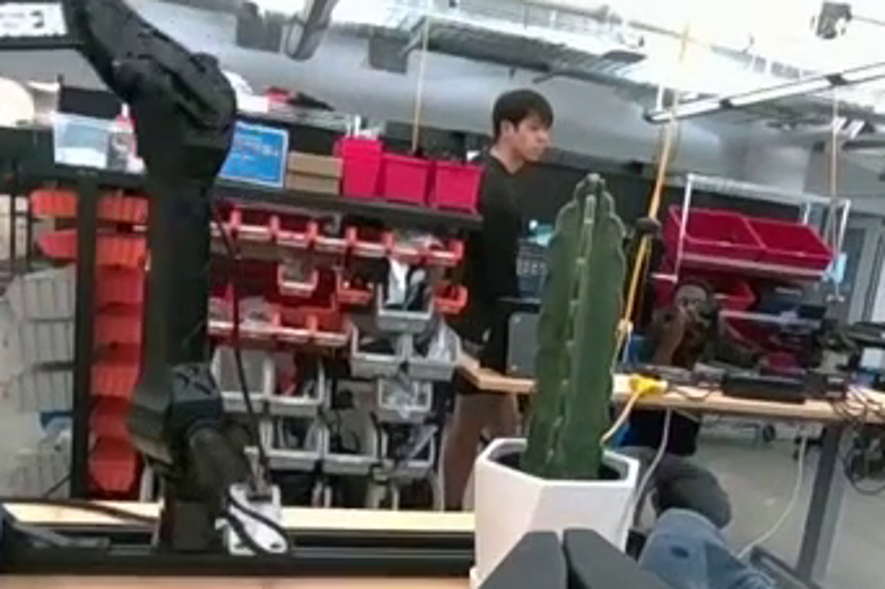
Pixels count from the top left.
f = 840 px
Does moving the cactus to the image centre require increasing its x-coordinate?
no

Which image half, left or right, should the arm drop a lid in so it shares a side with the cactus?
right

